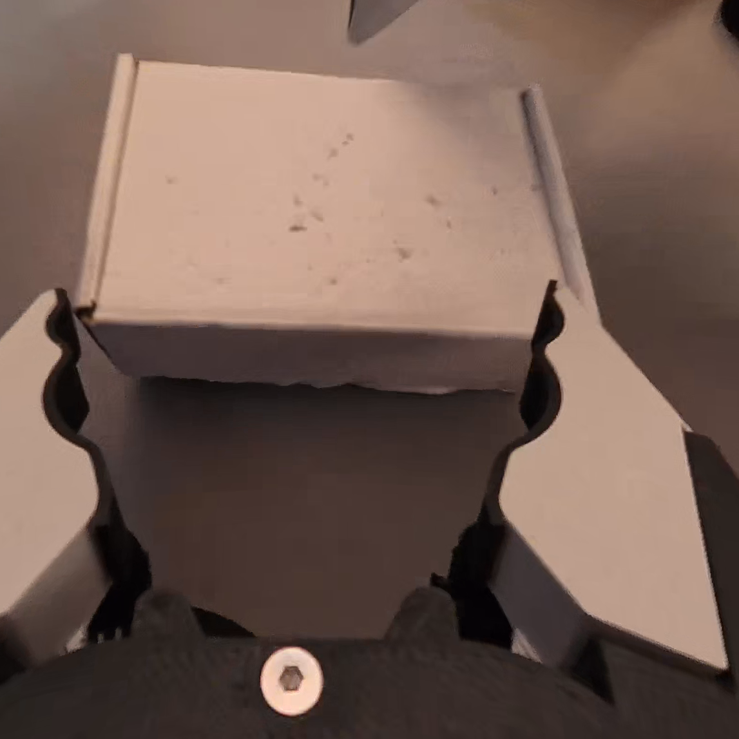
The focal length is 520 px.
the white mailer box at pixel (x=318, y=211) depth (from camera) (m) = 0.162
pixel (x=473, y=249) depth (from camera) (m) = 0.167
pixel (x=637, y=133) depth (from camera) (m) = 0.275
